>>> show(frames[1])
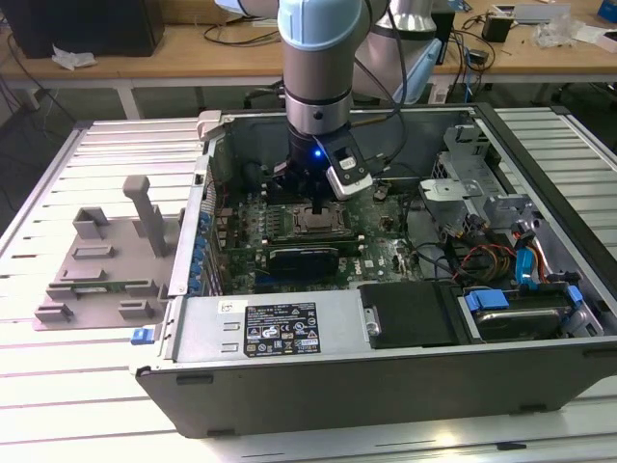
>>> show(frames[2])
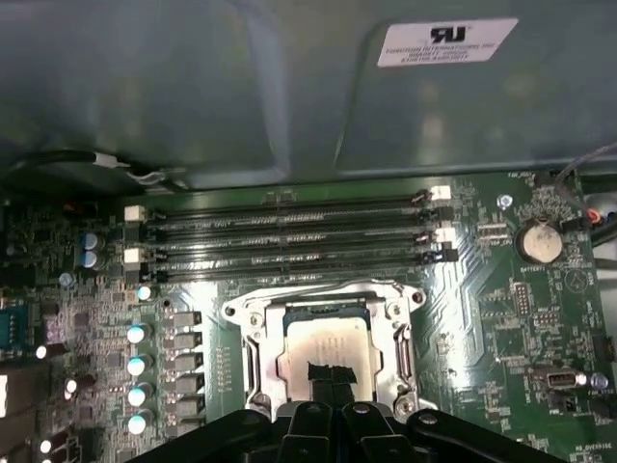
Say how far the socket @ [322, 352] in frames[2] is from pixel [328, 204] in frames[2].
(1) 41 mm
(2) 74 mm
2
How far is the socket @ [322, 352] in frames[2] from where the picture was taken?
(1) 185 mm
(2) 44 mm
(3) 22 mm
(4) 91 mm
1
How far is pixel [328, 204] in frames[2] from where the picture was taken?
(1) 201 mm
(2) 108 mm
1
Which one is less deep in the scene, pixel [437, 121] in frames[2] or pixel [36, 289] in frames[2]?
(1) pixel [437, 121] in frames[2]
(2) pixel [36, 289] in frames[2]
1
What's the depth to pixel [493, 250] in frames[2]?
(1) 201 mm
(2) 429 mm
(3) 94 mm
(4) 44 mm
1
